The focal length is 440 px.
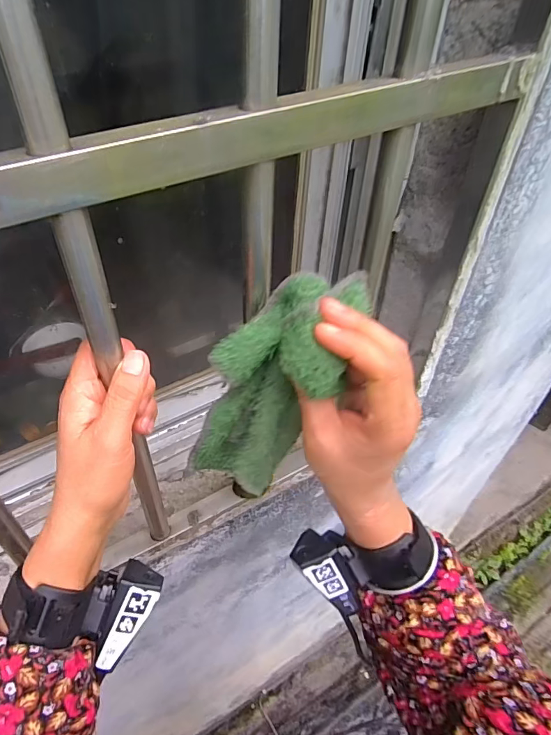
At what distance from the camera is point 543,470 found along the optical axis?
1.588 m

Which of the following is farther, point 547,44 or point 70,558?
point 547,44

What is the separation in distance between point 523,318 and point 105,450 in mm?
543

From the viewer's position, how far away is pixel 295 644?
1034mm

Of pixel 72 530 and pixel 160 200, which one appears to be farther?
pixel 160 200

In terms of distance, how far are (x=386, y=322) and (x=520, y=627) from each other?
135.3cm

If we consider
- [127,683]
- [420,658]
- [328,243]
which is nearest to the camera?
[420,658]

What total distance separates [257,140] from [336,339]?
0.110 meters

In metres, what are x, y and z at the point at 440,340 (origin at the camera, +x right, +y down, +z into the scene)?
(0.158, -0.024, 0.483)

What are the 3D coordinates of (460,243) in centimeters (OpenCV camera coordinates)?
(15.0, -10.3, 42.0)

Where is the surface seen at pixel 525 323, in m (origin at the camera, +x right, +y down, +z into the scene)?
(0.298, -0.049, 0.614)

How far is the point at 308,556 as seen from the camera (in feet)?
1.038

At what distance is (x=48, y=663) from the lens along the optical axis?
0.219m

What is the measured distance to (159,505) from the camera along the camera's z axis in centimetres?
36.8

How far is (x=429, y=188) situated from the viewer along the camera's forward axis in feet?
1.484

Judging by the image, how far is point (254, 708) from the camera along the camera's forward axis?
1.093 meters

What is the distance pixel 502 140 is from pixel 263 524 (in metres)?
0.411

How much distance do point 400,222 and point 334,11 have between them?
0.612ft

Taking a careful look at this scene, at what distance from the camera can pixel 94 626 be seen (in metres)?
0.258

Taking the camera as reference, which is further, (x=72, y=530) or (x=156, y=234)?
(x=156, y=234)

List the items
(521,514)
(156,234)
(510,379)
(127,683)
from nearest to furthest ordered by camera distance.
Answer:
(156,234)
(127,683)
(510,379)
(521,514)

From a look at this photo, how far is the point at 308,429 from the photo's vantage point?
0.945 ft

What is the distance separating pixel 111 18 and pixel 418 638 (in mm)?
465
